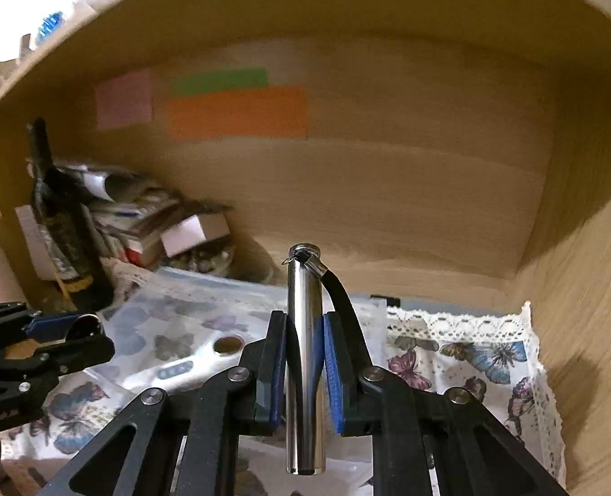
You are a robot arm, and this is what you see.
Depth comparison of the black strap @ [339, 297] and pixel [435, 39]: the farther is pixel [435, 39].
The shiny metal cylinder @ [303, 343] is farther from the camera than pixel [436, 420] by 0.045 metres.
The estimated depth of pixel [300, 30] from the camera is 0.248 metres.
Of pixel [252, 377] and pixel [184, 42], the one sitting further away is pixel [184, 42].
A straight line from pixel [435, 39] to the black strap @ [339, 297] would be 0.296 metres long.
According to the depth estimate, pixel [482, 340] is 0.277 metres from the camera.
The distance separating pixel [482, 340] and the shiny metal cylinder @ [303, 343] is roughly 0.286 metres.
